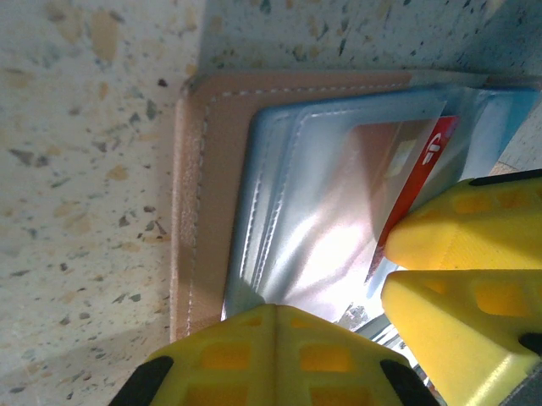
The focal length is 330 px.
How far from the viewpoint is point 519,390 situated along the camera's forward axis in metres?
0.073

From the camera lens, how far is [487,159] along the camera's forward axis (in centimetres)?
13.5

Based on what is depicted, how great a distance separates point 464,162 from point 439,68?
0.045 metres

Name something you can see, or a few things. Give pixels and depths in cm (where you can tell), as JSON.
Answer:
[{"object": "clear pocket", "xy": [296, 168]}, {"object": "card holder", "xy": [191, 211], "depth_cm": 6.2}, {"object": "desk", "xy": [85, 126], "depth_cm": 4.5}]

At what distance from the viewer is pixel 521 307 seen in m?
0.079

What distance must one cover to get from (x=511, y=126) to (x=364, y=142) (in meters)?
0.094

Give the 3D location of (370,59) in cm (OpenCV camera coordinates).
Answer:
(2.2, -3.2, 7.3)

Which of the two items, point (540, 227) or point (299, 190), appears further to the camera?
point (540, 227)

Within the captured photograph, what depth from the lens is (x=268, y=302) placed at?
9.3cm

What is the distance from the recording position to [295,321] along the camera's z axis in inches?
3.12

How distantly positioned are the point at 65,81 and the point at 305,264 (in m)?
0.071

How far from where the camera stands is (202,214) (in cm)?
6.3

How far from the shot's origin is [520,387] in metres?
0.073

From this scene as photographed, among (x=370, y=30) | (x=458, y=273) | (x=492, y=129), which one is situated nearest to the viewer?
(x=370, y=30)

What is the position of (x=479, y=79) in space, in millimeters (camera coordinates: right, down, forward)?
(70, -42, 110)

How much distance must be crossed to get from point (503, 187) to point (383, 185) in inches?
2.04

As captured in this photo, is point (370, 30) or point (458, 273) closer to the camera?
point (370, 30)

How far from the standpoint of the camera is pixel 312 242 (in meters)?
0.089
